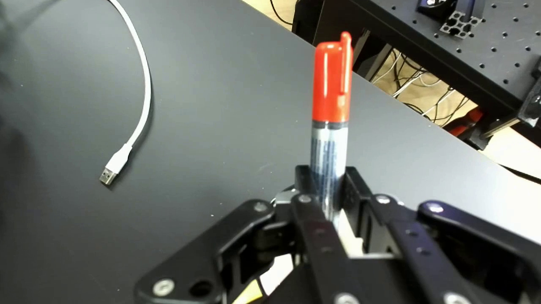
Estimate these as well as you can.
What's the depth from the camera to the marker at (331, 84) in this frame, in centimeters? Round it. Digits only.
14
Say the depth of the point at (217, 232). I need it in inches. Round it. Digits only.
4
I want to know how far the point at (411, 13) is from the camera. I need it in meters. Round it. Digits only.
0.38
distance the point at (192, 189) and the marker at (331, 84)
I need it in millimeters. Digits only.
189
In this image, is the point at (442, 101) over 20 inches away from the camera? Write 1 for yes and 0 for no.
1
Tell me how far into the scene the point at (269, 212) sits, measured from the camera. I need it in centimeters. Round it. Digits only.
12
